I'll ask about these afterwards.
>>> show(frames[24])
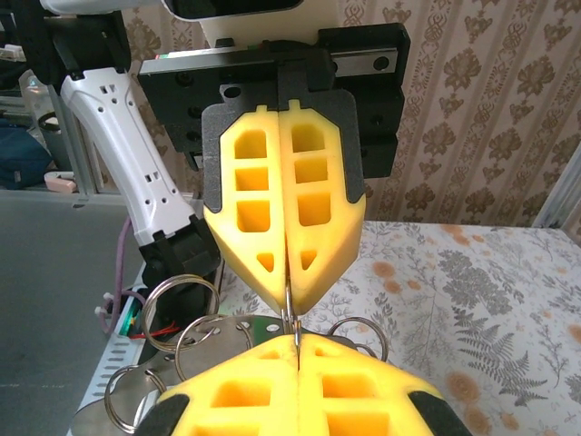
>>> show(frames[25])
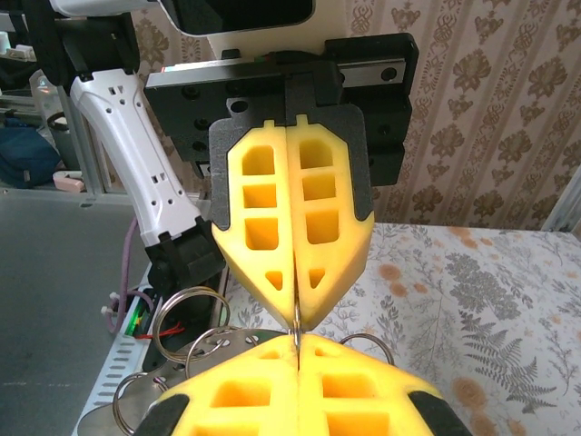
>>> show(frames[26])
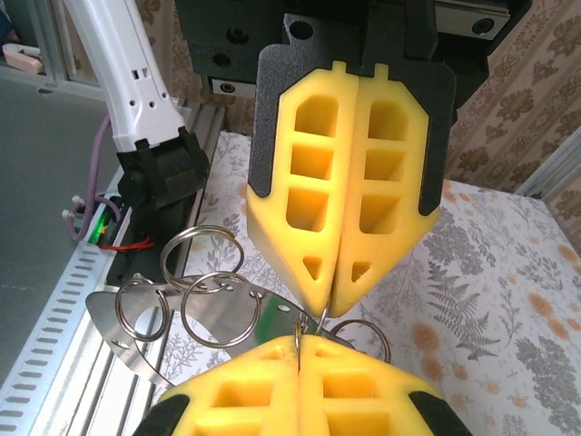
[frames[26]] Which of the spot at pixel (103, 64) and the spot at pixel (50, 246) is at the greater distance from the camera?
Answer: My answer is the spot at pixel (50, 246).
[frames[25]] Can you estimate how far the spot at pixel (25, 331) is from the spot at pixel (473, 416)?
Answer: Around 57.0 cm.
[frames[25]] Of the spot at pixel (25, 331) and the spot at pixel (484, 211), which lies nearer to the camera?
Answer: The spot at pixel (25, 331), it seems.
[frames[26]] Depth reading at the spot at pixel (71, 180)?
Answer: The camera is 49.1 cm from the spot at pixel (71, 180).
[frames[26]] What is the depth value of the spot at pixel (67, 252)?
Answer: Approximately 42.0 cm.
